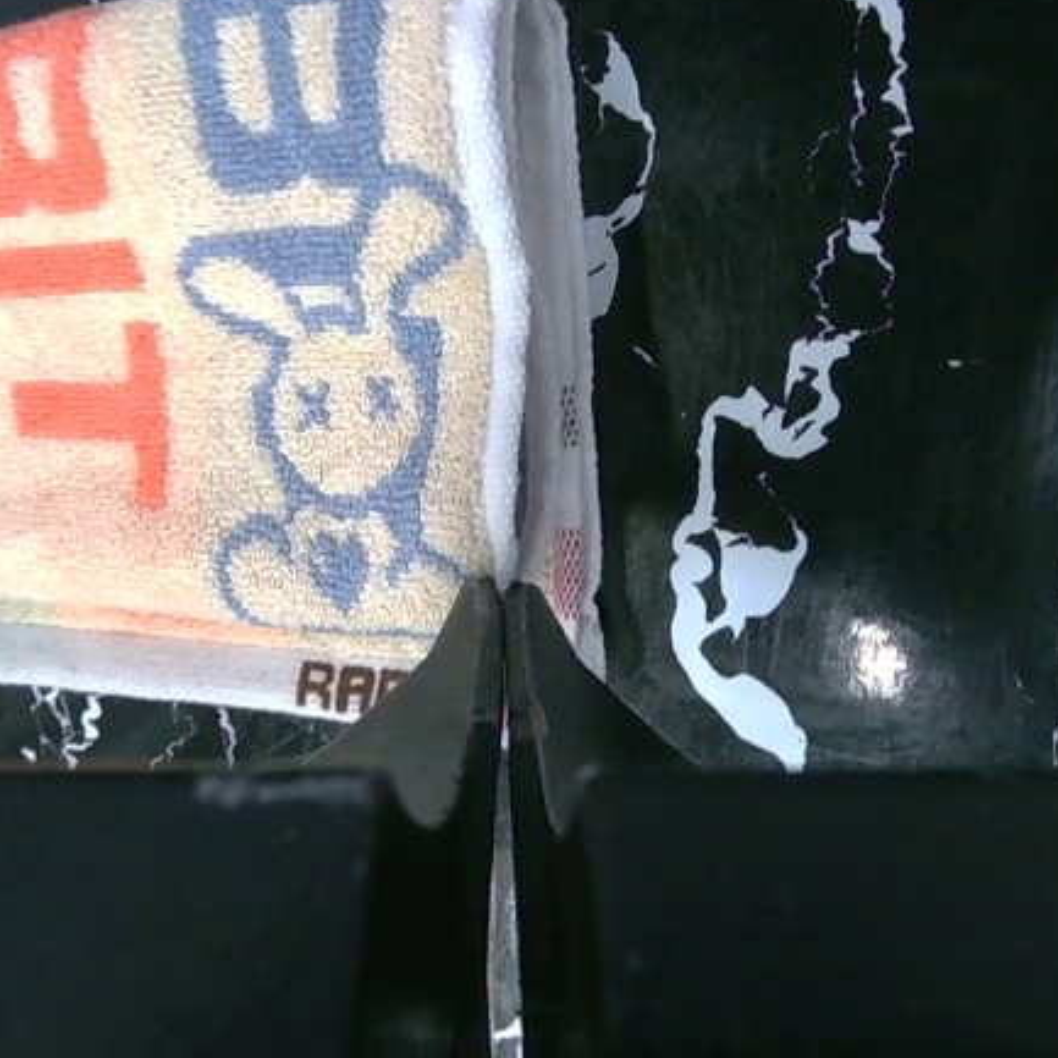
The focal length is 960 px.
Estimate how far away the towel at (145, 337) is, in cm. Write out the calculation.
True size ≈ 12.9 cm
Endpoints: (113, 3), (180, 701)
Size in the image = √((180 − 113)² + (701 − 3)²) = 701 px
Distance = focal length × true size ÷ size in the image = 960 × 12.9 ÷ 701 = 17.7 cm
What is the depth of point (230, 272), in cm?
16.2
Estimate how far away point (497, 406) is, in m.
0.148
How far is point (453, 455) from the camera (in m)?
0.154
